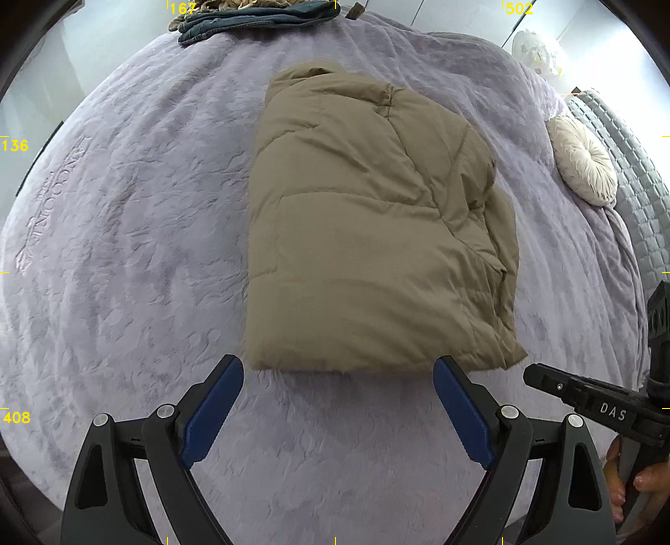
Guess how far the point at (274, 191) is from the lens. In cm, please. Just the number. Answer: 19
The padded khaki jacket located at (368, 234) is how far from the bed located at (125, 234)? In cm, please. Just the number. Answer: 29
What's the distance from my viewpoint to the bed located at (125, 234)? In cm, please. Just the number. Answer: 23
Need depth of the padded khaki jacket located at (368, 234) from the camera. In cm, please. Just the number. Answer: 18
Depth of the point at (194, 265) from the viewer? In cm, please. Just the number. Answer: 25
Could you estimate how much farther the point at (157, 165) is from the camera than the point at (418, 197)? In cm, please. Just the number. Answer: 6
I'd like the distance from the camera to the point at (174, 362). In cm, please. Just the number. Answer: 22
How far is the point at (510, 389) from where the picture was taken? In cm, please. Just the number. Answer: 29
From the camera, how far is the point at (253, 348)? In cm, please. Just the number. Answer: 19
